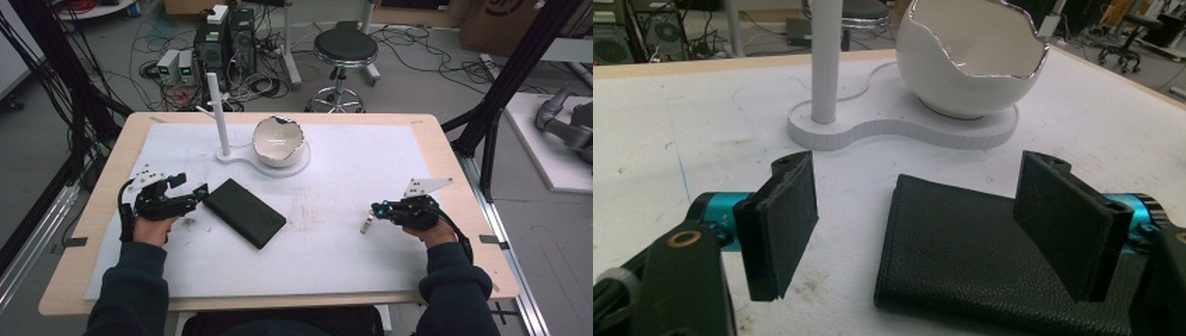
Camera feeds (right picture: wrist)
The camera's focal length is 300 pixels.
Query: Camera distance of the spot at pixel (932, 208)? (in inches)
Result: 7.7 inches
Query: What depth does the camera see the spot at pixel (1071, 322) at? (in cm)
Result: 15.1 centimeters
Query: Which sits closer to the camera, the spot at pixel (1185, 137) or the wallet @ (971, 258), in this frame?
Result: the wallet @ (971, 258)
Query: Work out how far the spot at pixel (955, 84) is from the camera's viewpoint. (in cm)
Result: 24.9 centimeters
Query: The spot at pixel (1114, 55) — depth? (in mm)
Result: 2774 millimeters
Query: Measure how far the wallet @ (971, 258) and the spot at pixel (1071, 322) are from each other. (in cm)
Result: 5.6 centimeters
